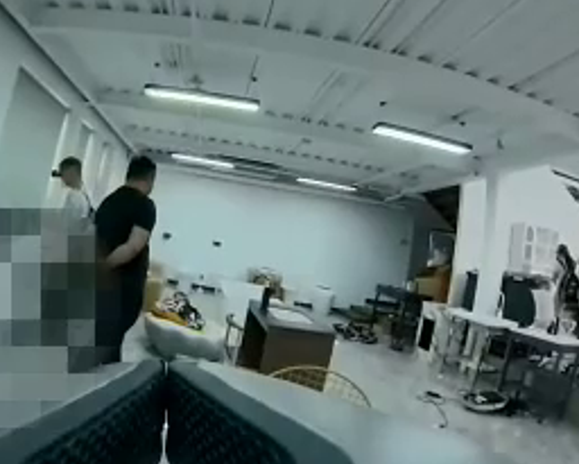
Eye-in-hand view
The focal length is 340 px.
Comparing the surface at [127, 121] with the surface at [197, 28], the object at greater depth is the surface at [127, 121].
In this image, the depth of the surface at [23, 186] is roughly 2.72 m.
Seen from the camera, the surface at [229, 198] lies at a depth of 5.82 m.
